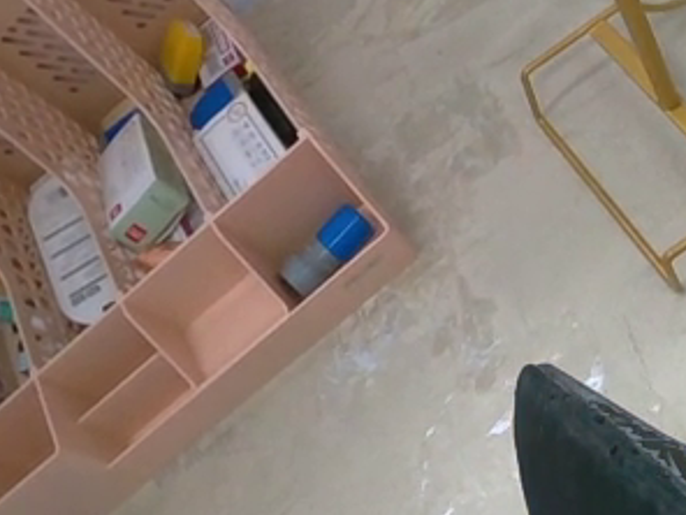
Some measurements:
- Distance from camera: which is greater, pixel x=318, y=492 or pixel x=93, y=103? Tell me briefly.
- Looks like pixel x=93, y=103.
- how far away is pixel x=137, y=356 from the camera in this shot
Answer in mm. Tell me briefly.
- Estimated at 605 mm.
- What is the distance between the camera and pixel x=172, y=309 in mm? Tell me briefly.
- It's 606 mm away.
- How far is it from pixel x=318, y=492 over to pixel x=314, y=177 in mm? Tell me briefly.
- The distance is about 196 mm.
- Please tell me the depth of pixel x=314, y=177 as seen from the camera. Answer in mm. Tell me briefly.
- Maybe 572 mm.
